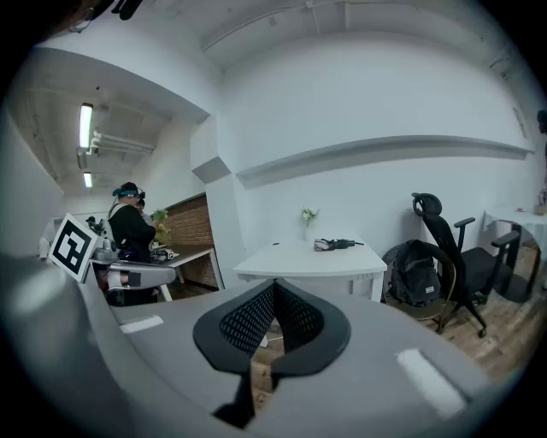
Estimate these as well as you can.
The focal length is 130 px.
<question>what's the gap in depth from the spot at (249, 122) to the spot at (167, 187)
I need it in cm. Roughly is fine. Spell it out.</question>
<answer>seventy centimetres</answer>
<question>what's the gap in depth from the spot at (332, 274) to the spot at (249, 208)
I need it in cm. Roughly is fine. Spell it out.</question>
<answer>eighty-one centimetres</answer>
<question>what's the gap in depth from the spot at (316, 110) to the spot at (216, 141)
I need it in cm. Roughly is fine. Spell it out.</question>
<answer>seventeen centimetres</answer>
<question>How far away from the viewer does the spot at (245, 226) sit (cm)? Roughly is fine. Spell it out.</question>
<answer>one hundred twenty-three centimetres</answer>
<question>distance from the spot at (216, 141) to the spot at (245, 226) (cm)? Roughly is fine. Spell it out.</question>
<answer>eighty-four centimetres</answer>
